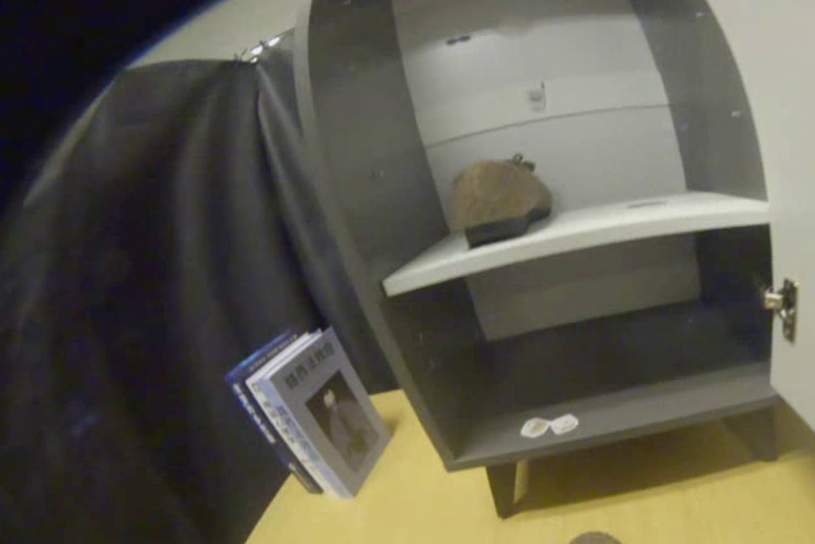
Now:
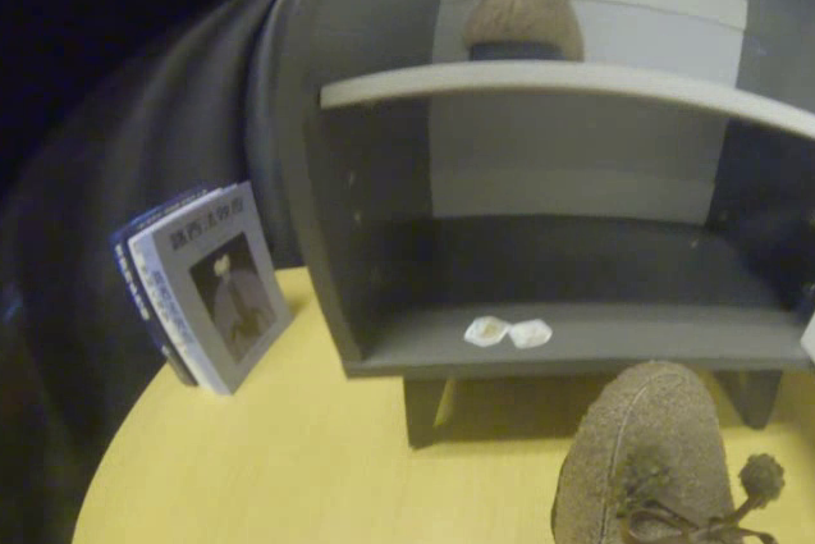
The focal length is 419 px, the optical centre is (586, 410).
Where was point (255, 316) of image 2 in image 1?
[362, 435]
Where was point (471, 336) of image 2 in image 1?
[525, 432]
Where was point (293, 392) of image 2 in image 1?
[404, 489]
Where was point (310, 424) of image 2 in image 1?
[422, 509]
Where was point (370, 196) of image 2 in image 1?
[433, 346]
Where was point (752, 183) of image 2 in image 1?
[719, 255]
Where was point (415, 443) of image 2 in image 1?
[502, 514]
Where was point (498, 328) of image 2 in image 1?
[542, 424]
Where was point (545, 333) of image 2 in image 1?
[574, 422]
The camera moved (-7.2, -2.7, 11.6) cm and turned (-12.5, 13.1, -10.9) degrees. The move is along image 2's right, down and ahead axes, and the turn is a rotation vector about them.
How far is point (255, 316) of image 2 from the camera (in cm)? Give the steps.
Match in image 1: (362, 435)
Lens distortion: too large to triangulate
Depth by eye ≈ 41.1 cm
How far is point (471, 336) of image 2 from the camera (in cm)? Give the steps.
Match in image 1: (525, 432)
Lens distortion: too large to triangulate
Depth by eye ≈ 28.8 cm
